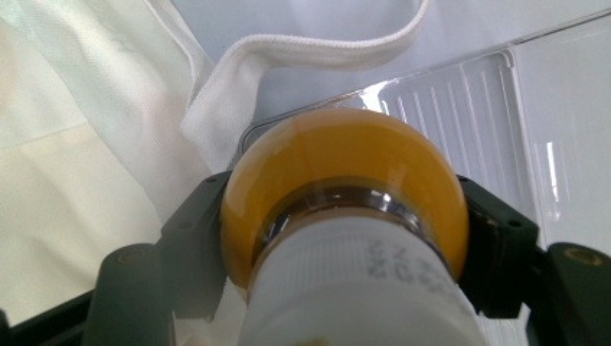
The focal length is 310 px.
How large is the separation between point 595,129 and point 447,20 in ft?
0.385

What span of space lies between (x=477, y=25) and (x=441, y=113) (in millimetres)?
54

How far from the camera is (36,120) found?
0.200m

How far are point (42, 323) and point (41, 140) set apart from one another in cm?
19.2

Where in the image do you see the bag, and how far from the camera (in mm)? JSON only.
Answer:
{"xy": [87, 144], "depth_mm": 203}

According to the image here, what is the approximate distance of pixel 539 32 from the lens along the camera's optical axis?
18.4 cm

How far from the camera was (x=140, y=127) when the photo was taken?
131 millimetres

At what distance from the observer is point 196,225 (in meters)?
0.077

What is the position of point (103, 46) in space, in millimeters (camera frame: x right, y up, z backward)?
(-83, 52, -128)

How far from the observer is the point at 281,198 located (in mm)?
74

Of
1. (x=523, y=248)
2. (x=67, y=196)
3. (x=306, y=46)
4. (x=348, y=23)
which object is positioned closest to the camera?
(x=523, y=248)

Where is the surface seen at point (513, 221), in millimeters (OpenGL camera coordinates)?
(51, -12, -76)

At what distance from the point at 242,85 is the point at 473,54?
5.62 inches

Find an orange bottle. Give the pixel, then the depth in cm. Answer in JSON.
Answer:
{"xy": [346, 216], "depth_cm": 6.5}

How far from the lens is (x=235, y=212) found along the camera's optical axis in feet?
0.255

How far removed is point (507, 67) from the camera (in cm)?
18.8

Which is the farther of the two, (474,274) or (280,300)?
(474,274)

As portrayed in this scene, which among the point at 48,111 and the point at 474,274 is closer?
the point at 474,274

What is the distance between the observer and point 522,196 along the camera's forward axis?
0.205 meters
